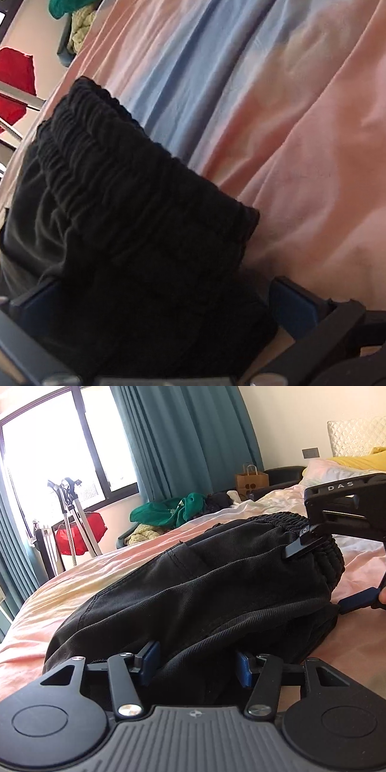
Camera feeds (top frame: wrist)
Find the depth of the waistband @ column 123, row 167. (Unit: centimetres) 13.3 centimetres.
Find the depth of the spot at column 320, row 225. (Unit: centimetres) 17.0 centimetres.
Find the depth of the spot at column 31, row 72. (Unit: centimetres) 139.8 centimetres.
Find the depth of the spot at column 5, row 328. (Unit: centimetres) 7.1 centimetres.
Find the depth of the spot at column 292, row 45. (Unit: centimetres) 22.5 centimetres.
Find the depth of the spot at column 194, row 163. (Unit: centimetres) 28.1 centimetres.
